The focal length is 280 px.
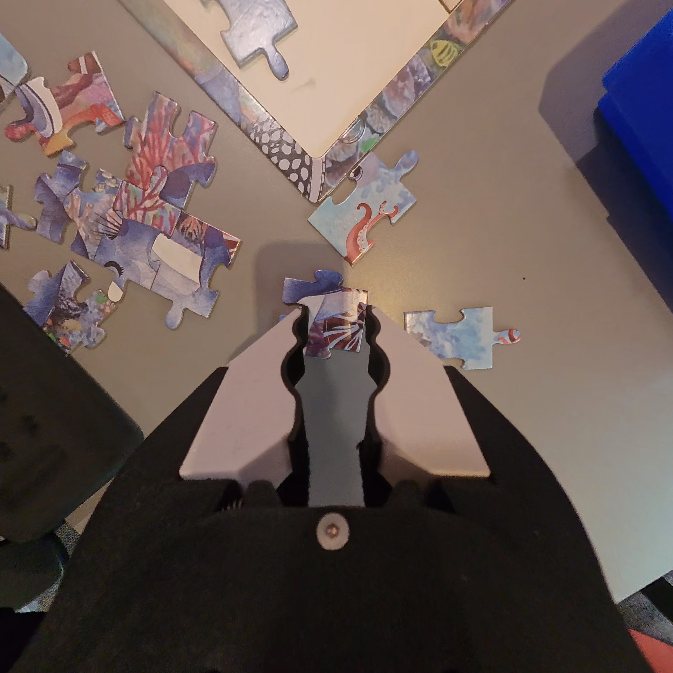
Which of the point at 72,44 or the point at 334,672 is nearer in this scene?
the point at 334,672

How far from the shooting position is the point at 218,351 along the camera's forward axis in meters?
0.16

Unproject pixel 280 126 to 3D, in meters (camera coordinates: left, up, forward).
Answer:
(0.028, 0.106, 0.143)

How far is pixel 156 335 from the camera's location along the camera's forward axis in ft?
0.53

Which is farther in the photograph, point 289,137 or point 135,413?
point 135,413

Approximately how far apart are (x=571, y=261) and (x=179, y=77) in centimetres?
22.1

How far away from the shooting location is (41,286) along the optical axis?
0.516 feet

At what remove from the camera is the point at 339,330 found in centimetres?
15.6

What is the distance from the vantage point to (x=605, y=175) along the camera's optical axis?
0.14m

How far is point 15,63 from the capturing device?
142mm

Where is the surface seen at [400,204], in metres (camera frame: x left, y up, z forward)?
(-0.033, 0.068, 0.146)

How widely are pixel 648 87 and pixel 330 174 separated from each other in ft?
0.41

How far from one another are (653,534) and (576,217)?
0.624ft

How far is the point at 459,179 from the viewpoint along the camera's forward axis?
0.473 feet

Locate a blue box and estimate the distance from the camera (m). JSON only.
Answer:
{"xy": [641, 91], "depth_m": 0.104}

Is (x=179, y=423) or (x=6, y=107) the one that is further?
(x=6, y=107)

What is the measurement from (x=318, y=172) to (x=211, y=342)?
108 millimetres

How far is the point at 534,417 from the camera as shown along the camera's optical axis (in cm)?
16.0
